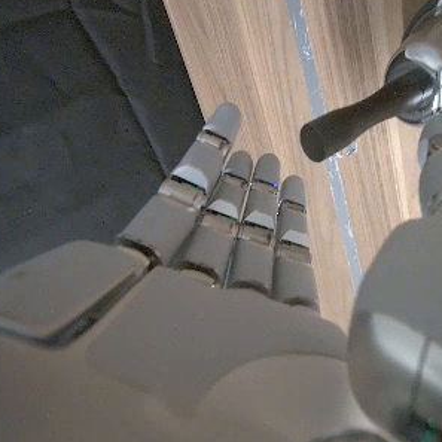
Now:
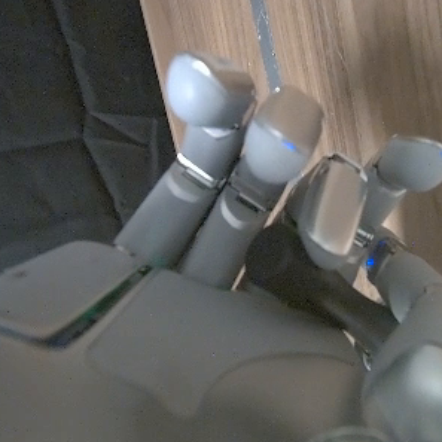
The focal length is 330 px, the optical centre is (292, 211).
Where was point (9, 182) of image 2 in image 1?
[10, 60]
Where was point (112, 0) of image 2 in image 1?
out of view
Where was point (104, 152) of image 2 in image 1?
[96, 24]
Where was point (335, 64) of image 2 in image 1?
out of view
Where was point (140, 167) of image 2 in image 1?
[136, 40]
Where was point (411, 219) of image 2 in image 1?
hidden
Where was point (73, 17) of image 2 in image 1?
out of view
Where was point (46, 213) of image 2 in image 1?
[54, 92]
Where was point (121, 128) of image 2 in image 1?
out of view
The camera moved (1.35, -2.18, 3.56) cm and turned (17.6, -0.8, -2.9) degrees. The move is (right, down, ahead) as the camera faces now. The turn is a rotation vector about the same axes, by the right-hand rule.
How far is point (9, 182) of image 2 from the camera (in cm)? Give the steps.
Same point in image 1: (10, 60)
Lens distortion: small, but non-square pixels can throw off triangulation
Estimated depth ≈ 38.0 cm
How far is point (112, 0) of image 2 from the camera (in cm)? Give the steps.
Same point in image 1: out of view, so can't triangulate
Estimated depth ≈ 45.6 cm
